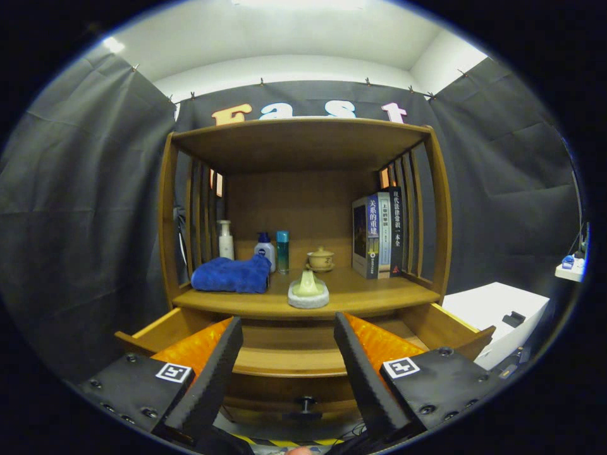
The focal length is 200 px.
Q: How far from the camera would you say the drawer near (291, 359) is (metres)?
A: 0.322 meters
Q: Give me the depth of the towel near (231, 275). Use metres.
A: 0.407 meters
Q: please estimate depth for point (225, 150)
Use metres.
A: 0.441 meters
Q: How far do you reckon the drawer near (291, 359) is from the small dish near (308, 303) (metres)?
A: 0.152 meters
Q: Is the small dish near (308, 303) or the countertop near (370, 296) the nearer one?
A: the small dish
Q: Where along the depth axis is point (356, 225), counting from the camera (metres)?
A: 0.637 meters
